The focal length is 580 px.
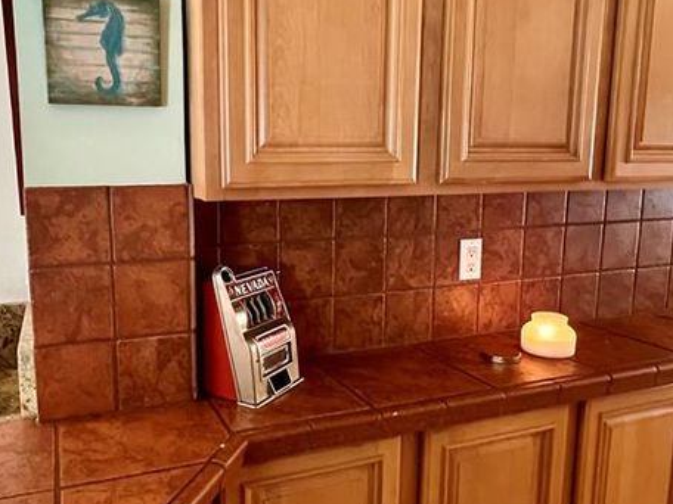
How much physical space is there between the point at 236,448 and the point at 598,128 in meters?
1.19

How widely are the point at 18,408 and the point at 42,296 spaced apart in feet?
1.74

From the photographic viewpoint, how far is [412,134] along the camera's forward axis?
131 cm

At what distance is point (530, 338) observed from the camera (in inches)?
65.8

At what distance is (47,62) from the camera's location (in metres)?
1.02

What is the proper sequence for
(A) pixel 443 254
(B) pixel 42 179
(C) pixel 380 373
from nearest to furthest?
(B) pixel 42 179 → (C) pixel 380 373 → (A) pixel 443 254

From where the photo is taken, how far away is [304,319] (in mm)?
1551

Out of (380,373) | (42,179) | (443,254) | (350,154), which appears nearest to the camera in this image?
(42,179)

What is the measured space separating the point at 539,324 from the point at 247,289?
85cm

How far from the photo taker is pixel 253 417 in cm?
117

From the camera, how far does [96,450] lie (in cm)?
102

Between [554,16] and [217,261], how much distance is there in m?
0.99

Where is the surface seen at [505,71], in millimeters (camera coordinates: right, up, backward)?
(372, 416, -1414)

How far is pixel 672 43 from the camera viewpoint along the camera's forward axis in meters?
1.65

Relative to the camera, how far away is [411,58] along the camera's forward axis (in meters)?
1.28

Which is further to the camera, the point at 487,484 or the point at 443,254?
the point at 443,254

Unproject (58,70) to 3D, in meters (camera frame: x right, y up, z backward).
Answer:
(-0.53, 0.34, -1.03)

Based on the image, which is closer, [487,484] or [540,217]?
[487,484]

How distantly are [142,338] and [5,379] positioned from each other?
80 centimetres

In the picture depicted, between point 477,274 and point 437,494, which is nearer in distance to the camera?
point 437,494

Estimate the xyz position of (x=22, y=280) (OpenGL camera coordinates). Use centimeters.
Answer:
(-106, -10, -180)

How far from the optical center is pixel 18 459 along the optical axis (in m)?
0.97

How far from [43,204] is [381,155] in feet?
2.31
